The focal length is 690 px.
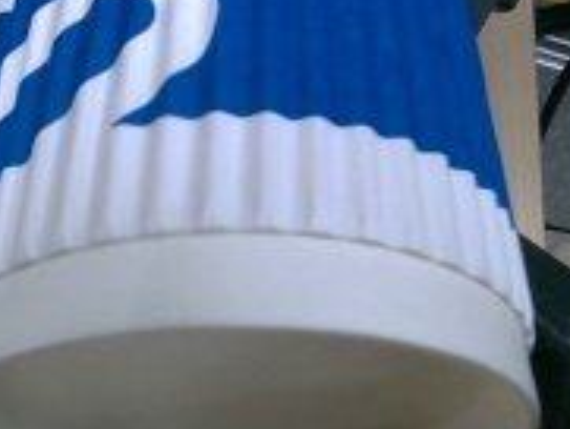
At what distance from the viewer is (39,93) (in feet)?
0.199

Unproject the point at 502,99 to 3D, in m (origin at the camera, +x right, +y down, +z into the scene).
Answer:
(0.094, -0.052, 0.333)

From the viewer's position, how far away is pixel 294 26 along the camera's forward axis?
0.205 ft

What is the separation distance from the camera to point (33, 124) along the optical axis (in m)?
0.060

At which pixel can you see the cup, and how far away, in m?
[228, 146], 0.056 m

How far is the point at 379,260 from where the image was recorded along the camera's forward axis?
56 millimetres

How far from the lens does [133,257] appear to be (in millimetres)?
52

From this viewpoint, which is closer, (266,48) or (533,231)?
(266,48)

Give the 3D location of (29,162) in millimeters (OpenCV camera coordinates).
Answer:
(-23, -5, 58)

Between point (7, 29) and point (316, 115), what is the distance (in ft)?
0.108

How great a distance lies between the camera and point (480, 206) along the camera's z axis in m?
0.067

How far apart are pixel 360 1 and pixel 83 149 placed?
0.097 ft

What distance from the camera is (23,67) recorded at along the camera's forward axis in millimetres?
62

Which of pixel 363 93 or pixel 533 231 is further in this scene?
pixel 533 231

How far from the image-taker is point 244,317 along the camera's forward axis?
51 millimetres
